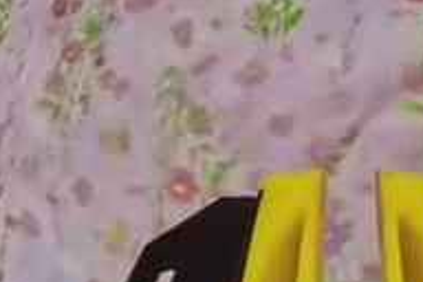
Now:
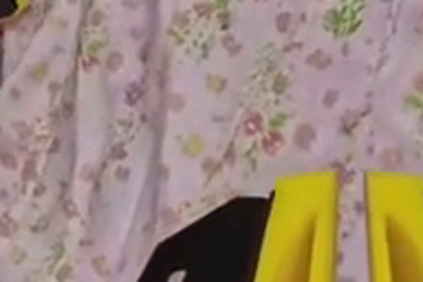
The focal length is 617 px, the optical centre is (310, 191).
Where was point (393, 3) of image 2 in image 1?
[29, 6]
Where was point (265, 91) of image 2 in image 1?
out of view
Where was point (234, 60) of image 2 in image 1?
out of view
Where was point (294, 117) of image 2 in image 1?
out of view
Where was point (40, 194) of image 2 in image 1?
out of view
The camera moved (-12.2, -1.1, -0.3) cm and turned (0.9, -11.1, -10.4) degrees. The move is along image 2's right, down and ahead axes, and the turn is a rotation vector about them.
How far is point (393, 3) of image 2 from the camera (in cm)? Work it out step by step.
In image 1: (29, 6)
Lens distortion: too large to triangulate
Depth by eye ≈ 34.8 cm
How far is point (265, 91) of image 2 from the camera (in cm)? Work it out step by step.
In image 1: out of view, so can't triangulate
Depth by eye ≈ 37.6 cm
